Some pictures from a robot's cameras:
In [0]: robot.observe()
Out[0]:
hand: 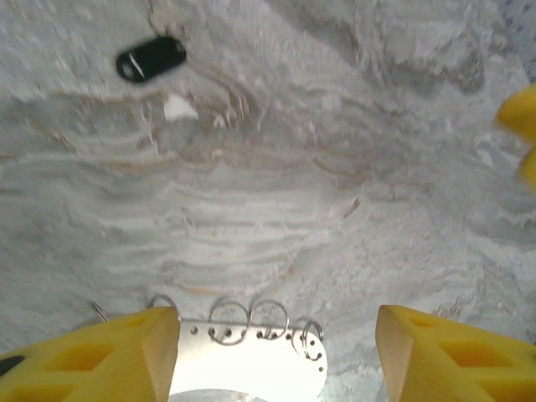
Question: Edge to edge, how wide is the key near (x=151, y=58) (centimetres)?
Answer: Close to 2.1 centimeters.

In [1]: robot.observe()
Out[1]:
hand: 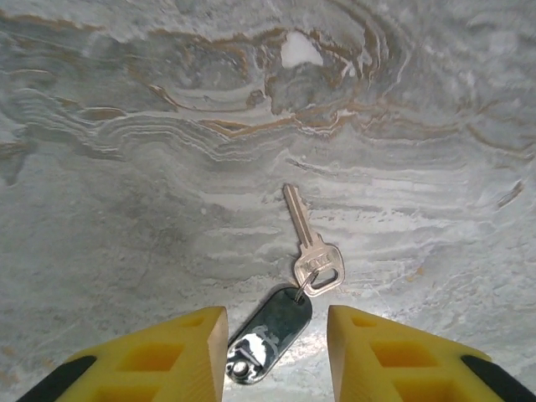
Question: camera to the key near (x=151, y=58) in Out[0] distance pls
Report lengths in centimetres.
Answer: I'd say 20.3 centimeters.

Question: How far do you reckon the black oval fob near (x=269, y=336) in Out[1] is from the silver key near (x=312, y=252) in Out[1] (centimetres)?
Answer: 4.2 centimeters or so.

